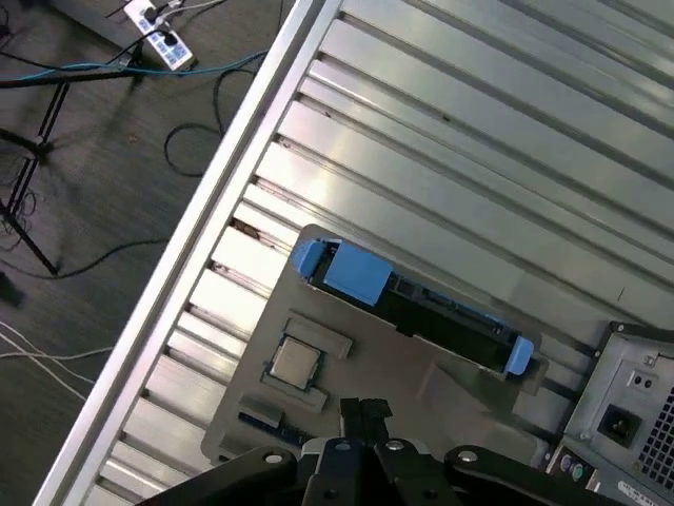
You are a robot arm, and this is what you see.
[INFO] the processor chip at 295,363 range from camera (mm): 327
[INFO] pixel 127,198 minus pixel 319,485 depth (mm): 1095
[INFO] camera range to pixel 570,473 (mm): 310
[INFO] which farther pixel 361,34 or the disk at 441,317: pixel 361,34
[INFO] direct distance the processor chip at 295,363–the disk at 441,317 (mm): 166
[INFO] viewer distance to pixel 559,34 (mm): 357
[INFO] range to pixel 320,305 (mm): 337
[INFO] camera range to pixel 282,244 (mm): 353
